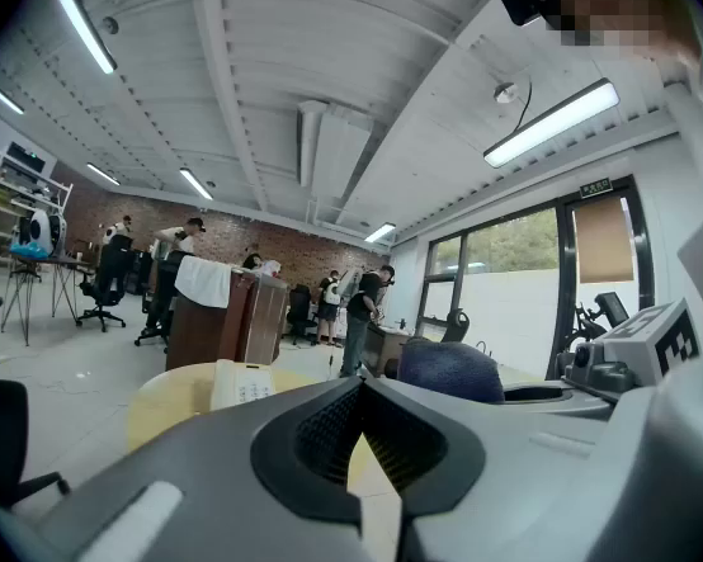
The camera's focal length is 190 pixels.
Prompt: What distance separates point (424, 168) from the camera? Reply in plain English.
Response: About 2.27 metres.

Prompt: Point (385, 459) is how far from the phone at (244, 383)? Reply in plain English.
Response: It's about 0.48 metres.

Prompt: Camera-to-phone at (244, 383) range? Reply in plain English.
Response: Approximately 0.42 metres.

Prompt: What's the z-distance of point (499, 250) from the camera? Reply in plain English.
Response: Approximately 2.40 metres.

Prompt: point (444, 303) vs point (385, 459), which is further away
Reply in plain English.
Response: I think point (444, 303).

